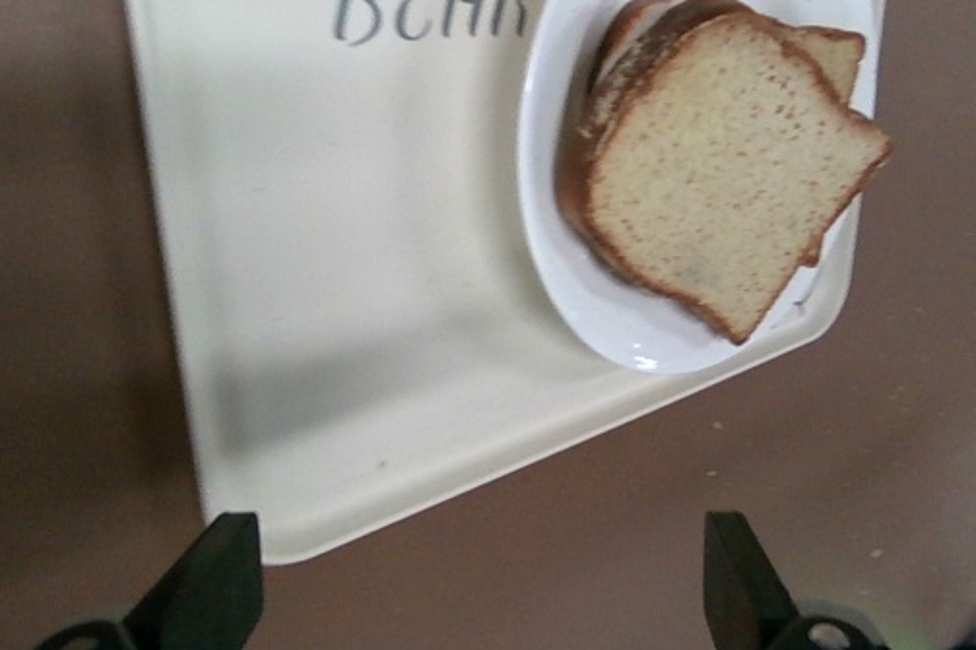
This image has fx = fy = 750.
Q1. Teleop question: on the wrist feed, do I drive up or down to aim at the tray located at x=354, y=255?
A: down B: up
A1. B

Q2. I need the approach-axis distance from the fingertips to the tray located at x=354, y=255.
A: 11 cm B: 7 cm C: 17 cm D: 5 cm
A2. A

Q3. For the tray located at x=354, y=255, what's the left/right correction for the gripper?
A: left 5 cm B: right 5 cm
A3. A

